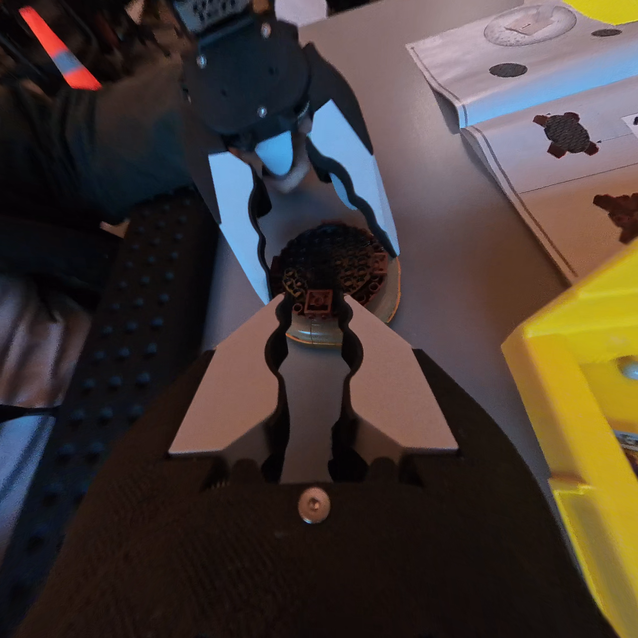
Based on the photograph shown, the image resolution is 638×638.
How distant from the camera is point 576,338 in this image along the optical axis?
0.12 m

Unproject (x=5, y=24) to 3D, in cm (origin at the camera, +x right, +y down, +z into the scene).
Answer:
(-189.6, -178.2, 162.1)

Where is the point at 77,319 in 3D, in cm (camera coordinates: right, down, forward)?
(-26.2, 0.1, 29.1)

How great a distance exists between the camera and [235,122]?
0.16 metres

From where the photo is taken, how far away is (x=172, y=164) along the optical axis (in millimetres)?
248

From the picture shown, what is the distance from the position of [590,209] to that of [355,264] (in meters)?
0.18

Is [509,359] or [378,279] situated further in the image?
[378,279]

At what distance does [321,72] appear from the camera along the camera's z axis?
159 mm

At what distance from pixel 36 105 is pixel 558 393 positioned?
458mm

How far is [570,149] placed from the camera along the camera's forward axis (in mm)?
217

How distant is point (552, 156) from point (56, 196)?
46.9cm

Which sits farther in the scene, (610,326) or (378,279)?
(378,279)

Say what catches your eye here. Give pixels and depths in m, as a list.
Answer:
- assembly [328,255]: 0.180 m
- plate [317,300]: 0.165 m

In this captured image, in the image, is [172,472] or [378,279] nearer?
[172,472]

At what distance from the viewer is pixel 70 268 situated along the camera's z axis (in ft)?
0.88

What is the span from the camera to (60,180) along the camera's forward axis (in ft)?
0.91

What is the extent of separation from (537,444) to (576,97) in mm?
306

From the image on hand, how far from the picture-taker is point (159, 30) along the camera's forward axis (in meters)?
2.59
